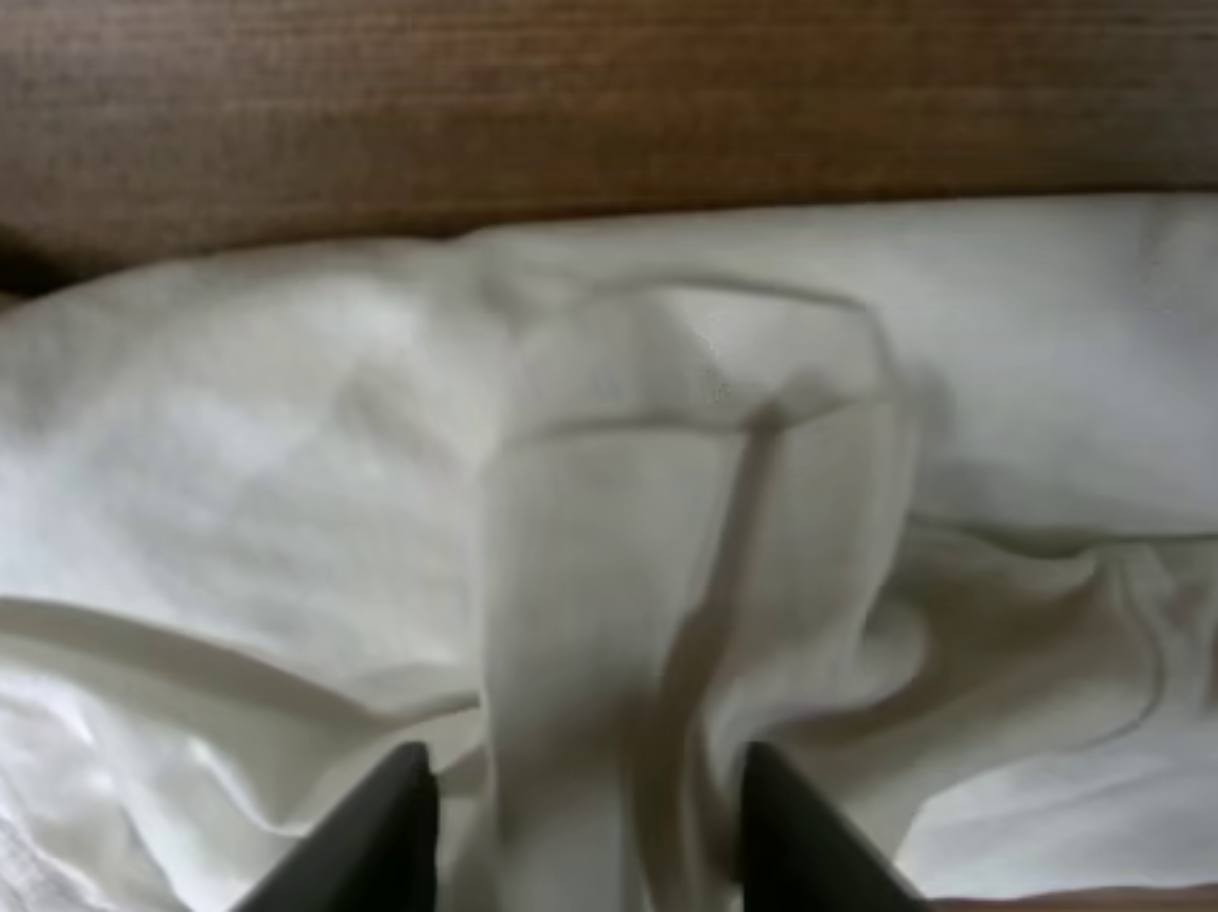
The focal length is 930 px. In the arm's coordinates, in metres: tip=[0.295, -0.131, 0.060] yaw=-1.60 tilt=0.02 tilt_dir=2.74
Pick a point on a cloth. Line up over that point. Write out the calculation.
Cloth: at (980, 492)
Spot straight below the gripper: (590, 607)
Offset right in the image ≈ 0.065 m
Offset up in the image ≈ -0.001 m
Image right, in the arm's axes = (cos(yaw), sin(yaw)) = (cos(-1.60), sin(-1.60)) = (-0.029, -1.000)
Image up, in the arm's axes = (-sin(yaw), cos(yaw)) = (1.000, -0.029)
Move = offset right × image right + offset up × image up = 0.065 × (-0.029, -1.000) + (-0.001) × (1.000, -0.029) = (-0.003, -0.065) m
New position = tip + move = (0.295, -0.131) + (-0.003, -0.065) = (0.292, -0.196) m
Distance to move = √((-0.003)² + (-0.065)²) = 0.065 m
Lined up already (within 0.02 m)? 0.065 ≥ 0.02, so no
